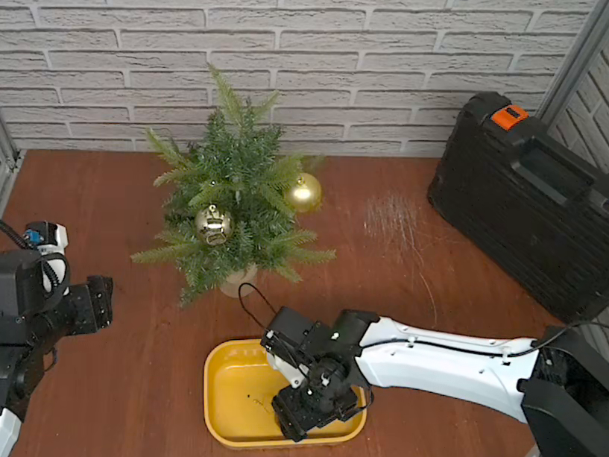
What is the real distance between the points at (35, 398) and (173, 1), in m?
0.73
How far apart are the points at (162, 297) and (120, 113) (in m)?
0.43
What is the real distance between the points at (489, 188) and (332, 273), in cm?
31.8
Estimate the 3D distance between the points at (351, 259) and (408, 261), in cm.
10.9
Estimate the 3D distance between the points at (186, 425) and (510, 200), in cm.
65.4
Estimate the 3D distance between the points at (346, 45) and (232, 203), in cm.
44.2
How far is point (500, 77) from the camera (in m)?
1.12
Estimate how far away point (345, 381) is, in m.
0.62
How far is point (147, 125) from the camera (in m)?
1.21
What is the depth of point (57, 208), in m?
1.14
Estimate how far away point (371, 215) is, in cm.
113.4
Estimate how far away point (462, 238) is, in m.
1.09
